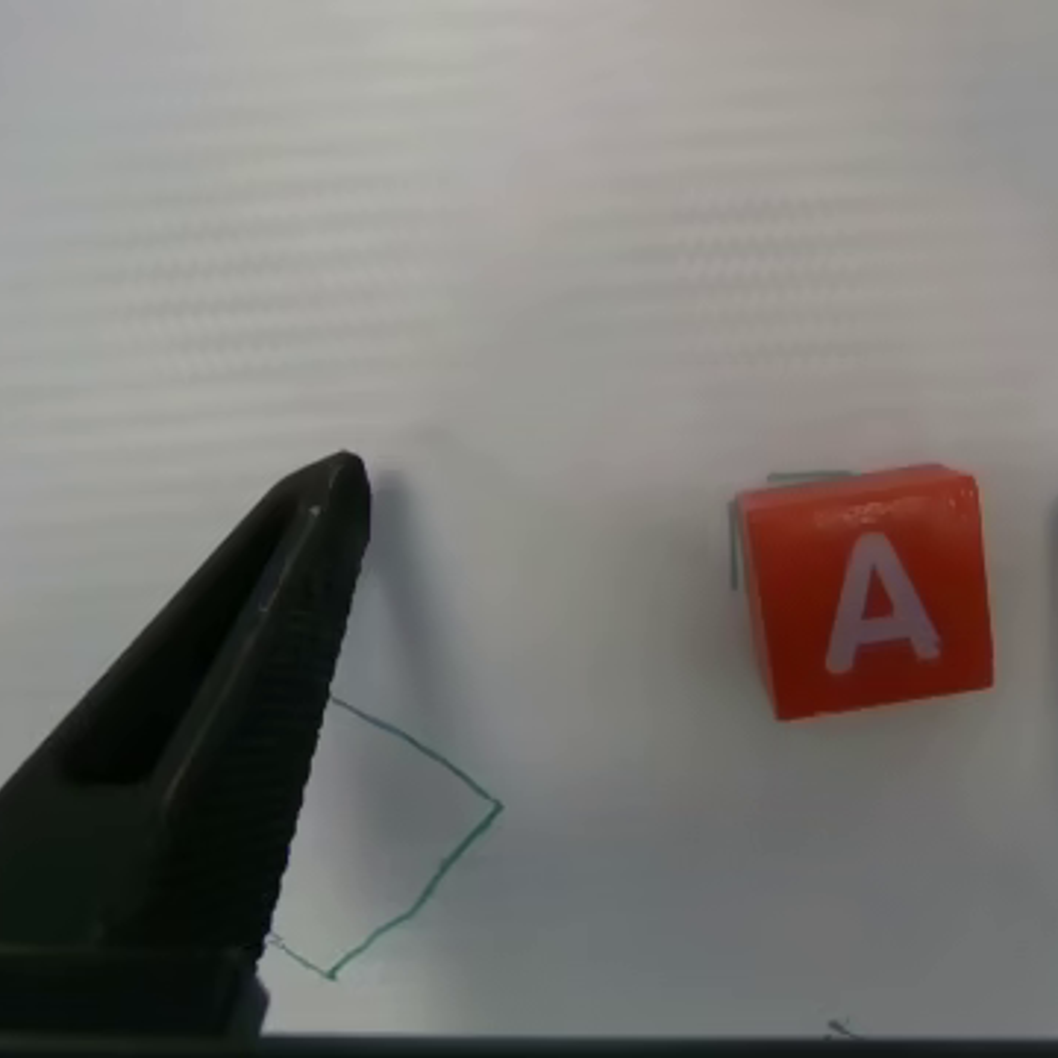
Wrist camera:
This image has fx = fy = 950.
[INFO] the block near (868, 568) aperture needed: 3.0 centimeters.
[INFO] measured depth of the block near (868, 568): 12.2 centimeters.
